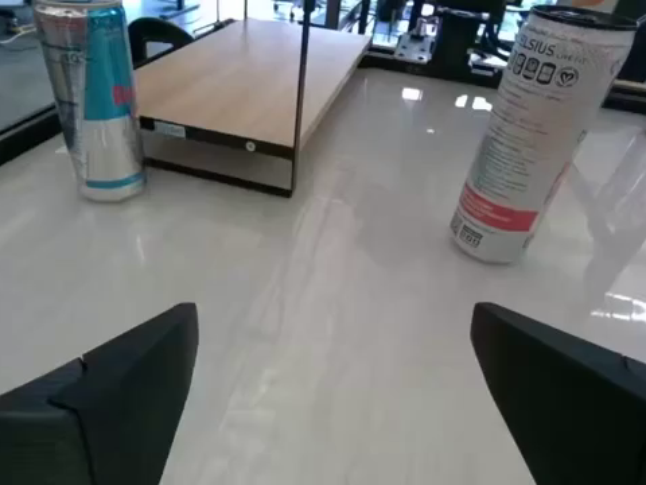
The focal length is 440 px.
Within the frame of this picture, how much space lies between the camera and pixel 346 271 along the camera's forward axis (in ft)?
0.972

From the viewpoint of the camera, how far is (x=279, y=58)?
0.506 metres

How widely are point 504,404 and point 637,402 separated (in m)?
0.035

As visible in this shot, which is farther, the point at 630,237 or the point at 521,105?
the point at 630,237

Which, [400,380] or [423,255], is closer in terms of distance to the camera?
[400,380]

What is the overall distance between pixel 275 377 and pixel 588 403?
17.0 cm

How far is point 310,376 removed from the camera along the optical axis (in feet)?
0.743

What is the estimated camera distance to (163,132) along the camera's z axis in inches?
13.29

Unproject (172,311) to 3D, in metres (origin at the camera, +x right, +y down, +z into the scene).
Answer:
(-0.034, 0.016, 0.097)

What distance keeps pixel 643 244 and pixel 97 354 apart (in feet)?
1.396

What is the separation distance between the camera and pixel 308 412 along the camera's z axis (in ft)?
0.690

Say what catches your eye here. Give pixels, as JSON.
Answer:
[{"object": "thin black post", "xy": [302, 74]}]

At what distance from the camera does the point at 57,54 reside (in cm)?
26.1

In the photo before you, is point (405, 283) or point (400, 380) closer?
point (400, 380)

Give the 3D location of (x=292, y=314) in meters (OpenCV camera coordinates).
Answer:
(-0.018, 0.043, 0.259)

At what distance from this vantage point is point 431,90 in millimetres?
622

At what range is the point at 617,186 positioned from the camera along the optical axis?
45.3cm

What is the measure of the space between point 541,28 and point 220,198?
23.9 centimetres
